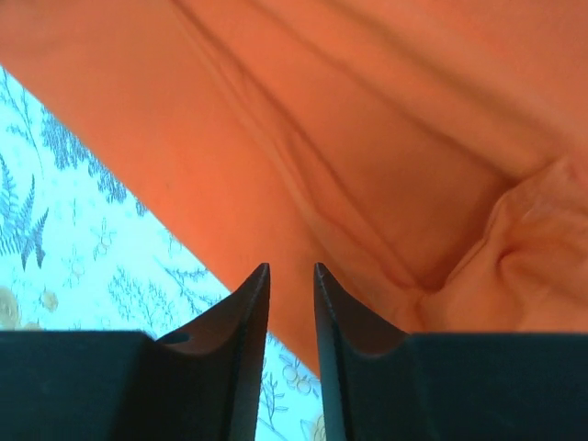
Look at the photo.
Query: Tell me the distance between the spot at (278, 366) and the spot at (456, 134). In cm, please. Return JSON.
Result: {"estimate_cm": 15}
Query: Depth reading at the spot at (456, 134)? In cm, please. Return JSON.
Result: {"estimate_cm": 15}
Query: checking depth order, the spot at (47, 62) or the spot at (372, 125) nearer the camera? Return JSON.
Result: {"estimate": "spot at (372, 125)"}
Query: How far does the spot at (561, 19) lie from the point of view of this shot? In cm, please. Return JSON.
Result: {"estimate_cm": 13}
Query: What's the distance from my viewpoint to the spot at (278, 366)? In cm, please. Return JSON.
Result: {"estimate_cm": 21}
Query: Find the depth of the spot at (310, 114). In cm, please. Return JSON.
Result: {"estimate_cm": 18}
